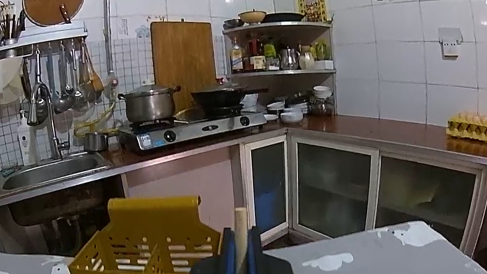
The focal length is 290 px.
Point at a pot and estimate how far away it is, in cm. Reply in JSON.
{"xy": [151, 102], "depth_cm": 127.1}
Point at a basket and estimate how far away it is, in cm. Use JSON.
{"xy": [151, 244], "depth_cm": 30.9}
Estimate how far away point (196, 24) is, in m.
1.727
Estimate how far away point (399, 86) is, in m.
1.515
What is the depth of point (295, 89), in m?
2.077
